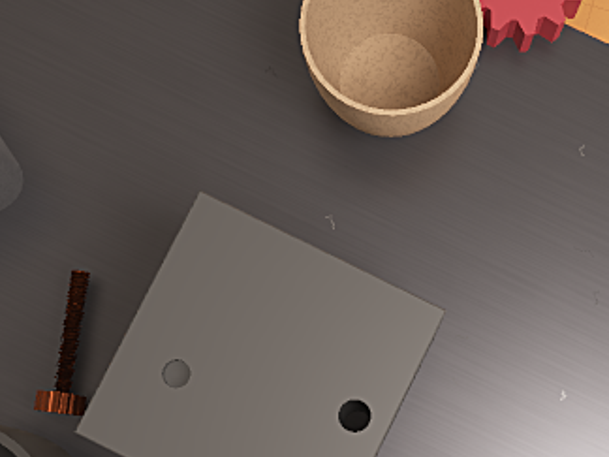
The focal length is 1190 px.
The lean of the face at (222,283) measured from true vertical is 90°.
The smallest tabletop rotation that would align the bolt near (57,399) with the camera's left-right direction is 82°.
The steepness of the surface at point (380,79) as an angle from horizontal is 0°.
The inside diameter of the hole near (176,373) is 1 cm.
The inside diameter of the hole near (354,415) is 1 cm.
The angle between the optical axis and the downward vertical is 12°.
